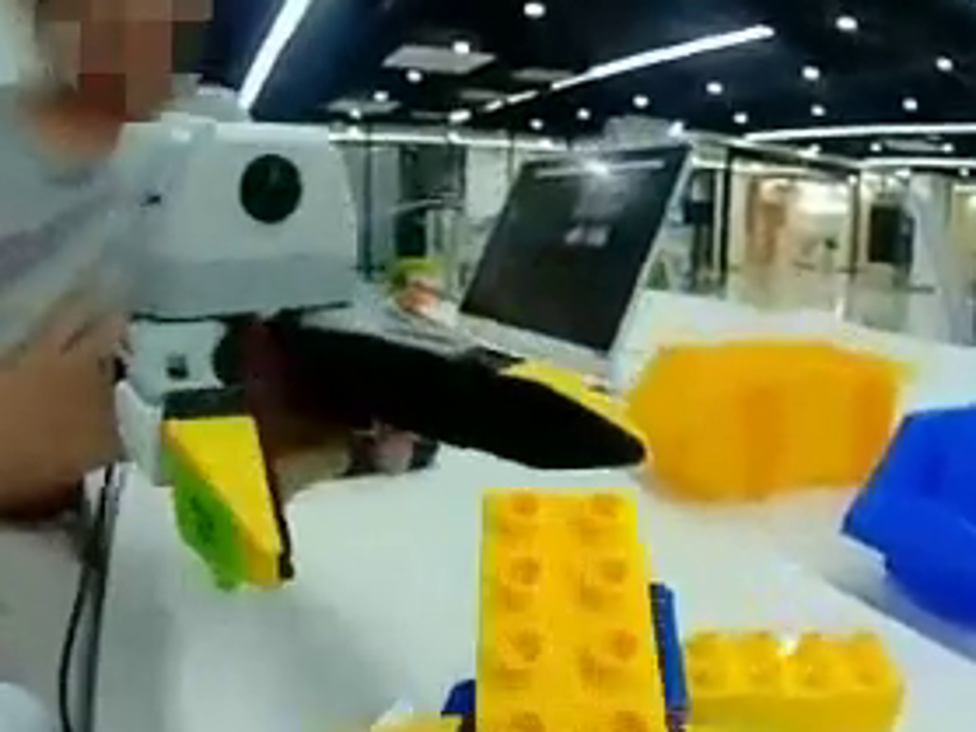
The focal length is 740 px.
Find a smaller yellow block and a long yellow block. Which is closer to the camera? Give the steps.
Smaller yellow block: at (792, 677), depth ≈ 18.9 cm
Long yellow block: at (564, 646), depth ≈ 11.8 cm
Comparison: 11.8 < 18.9
Closer to the camera: long yellow block
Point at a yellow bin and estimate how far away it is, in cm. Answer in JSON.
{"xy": [764, 411], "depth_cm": 42.5}
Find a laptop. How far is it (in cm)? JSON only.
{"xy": [571, 253], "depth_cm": 76.3}
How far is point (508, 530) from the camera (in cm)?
13.9
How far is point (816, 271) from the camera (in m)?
4.61
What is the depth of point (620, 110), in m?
5.21
